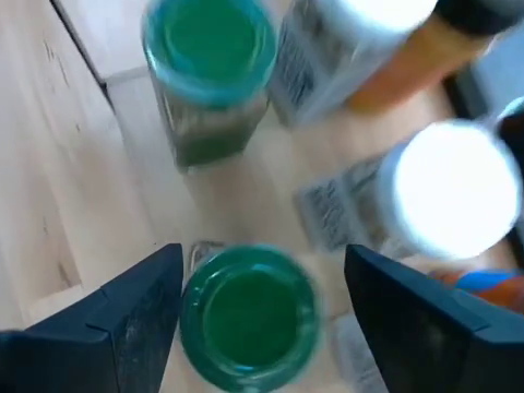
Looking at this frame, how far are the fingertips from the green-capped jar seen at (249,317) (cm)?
1.8 cm
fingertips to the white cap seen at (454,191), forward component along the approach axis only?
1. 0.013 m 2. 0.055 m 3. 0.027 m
1
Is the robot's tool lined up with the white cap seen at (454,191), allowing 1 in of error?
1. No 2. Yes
1
